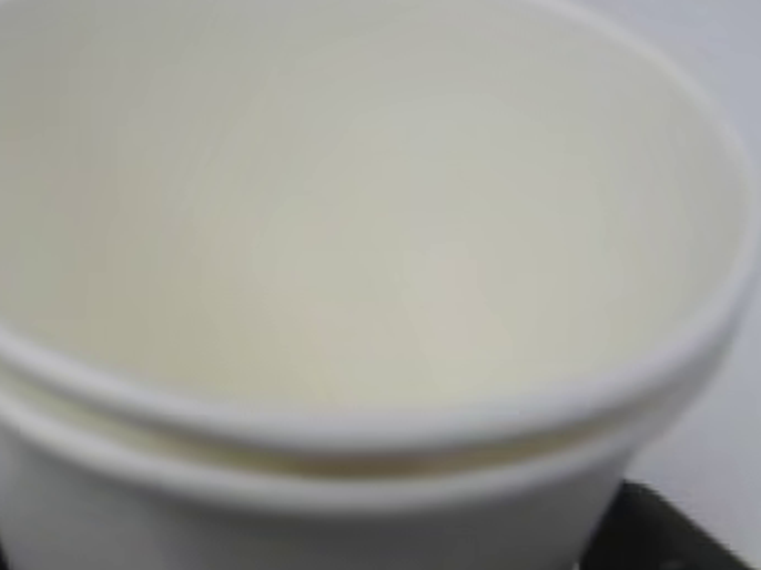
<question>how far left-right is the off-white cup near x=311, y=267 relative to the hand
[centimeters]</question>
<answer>Probably 0.2 centimetres to the right.</answer>
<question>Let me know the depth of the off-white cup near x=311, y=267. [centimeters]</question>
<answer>That's 13.8 centimetres.</answer>
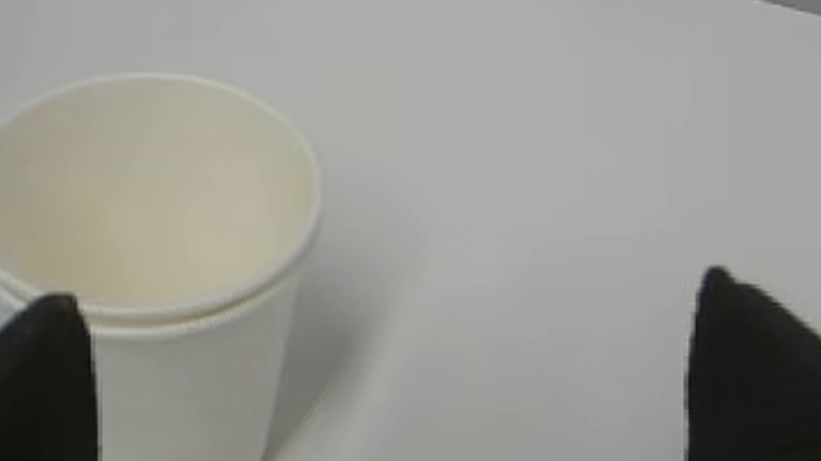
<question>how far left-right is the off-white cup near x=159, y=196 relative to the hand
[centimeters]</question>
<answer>Probably 5.3 centimetres to the left.</answer>
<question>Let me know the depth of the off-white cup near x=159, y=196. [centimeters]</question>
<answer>That's 27.0 centimetres.</answer>
